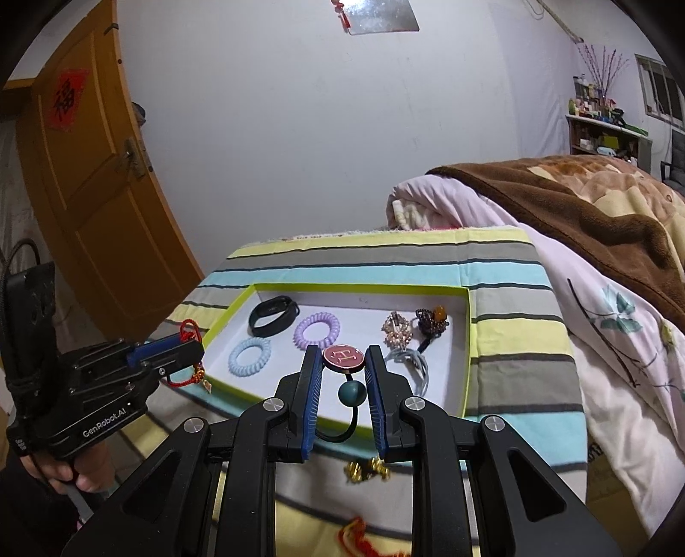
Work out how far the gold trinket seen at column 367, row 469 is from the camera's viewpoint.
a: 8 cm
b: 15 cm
b
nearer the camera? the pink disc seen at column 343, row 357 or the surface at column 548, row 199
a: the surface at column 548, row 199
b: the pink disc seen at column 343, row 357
b
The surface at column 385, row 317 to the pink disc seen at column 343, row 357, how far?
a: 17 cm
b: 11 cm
a
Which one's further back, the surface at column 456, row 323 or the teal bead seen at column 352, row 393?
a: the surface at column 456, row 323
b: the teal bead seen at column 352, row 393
a
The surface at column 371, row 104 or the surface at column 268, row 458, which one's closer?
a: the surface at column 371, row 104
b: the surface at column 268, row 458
b
